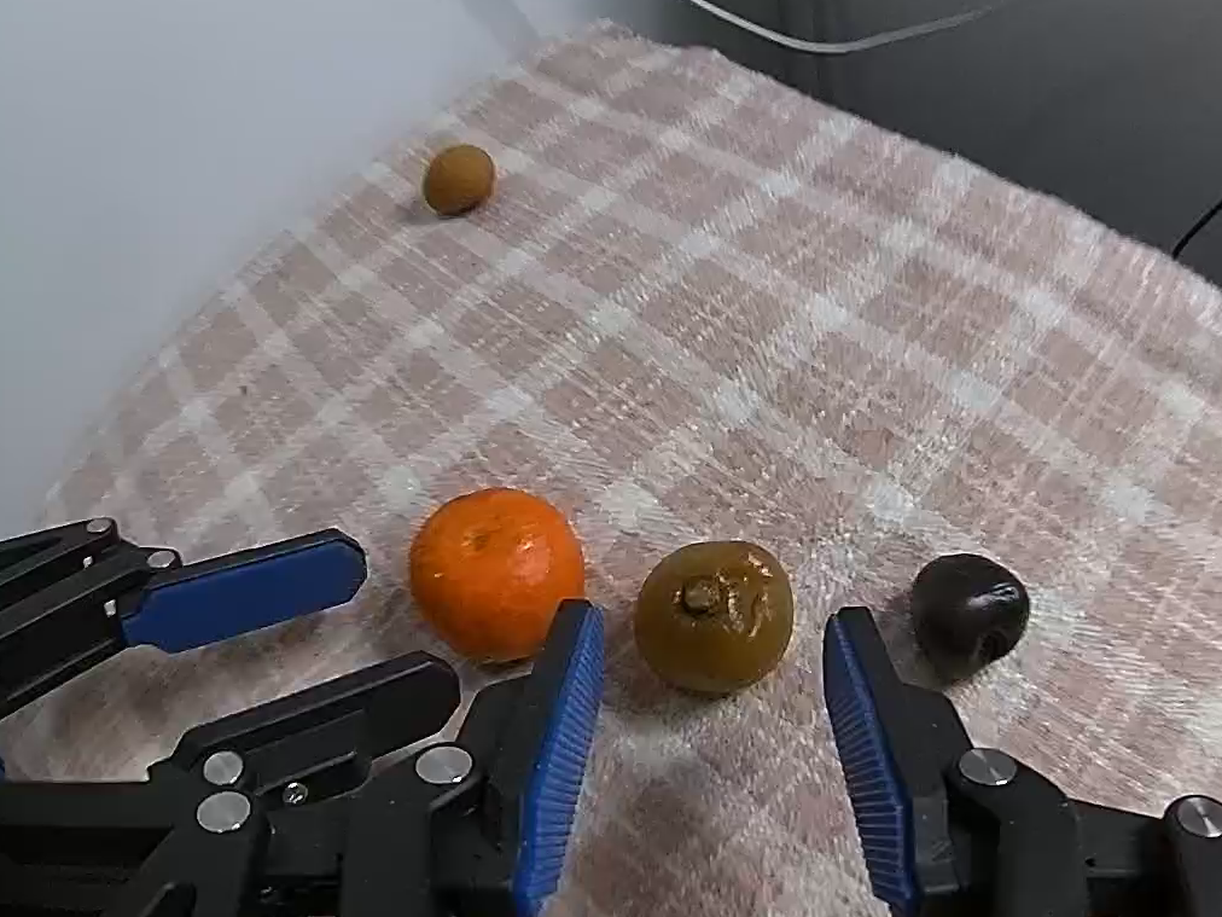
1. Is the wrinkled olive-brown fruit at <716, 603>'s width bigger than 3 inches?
Nope.
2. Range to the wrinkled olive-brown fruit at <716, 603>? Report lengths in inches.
5.5 inches.
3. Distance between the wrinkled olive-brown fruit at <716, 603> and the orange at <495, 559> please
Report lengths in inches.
1.8 inches.
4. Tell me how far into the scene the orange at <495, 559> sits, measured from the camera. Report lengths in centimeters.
14.5 centimeters.
